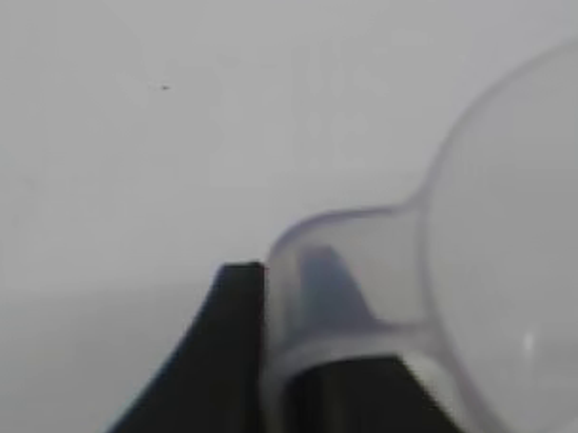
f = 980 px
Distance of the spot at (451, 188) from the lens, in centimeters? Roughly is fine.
around 21 centimeters
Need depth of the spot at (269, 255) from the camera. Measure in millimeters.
around 203 millimeters
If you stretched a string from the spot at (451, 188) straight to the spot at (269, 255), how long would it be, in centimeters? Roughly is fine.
around 4 centimeters
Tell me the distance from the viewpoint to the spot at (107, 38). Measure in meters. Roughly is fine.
around 0.26 meters
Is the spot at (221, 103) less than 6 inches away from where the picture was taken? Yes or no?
no
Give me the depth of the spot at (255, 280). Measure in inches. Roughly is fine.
around 5 inches
